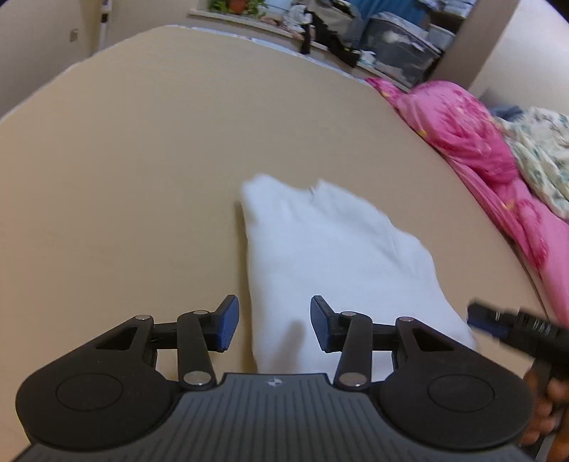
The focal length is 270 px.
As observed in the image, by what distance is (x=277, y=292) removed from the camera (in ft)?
0.720

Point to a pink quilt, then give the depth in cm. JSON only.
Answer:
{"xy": [473, 142], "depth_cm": 83.6}

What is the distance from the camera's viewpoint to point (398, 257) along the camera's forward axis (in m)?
0.292

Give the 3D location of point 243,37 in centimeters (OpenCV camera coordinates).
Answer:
(-19.2, -105.4, 110.0)

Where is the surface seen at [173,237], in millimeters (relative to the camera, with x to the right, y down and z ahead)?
(-115, 0, 270)

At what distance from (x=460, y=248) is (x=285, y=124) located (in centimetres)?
48.2

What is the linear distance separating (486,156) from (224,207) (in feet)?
3.570

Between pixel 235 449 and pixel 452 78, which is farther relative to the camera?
pixel 452 78

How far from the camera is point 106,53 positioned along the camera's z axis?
1.778 ft

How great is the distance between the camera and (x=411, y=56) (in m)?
1.580

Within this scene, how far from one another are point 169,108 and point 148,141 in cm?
12.5

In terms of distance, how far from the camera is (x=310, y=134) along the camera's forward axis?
542 mm

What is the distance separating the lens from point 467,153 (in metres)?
0.856

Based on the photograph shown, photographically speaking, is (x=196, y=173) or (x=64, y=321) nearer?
(x=64, y=321)

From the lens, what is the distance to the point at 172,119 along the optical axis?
406mm

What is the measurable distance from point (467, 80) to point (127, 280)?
8.711 ft

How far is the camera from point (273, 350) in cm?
18.8

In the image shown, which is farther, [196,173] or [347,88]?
[347,88]

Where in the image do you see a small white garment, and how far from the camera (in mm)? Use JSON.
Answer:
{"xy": [331, 256], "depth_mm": 264}

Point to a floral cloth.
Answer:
[541, 153]
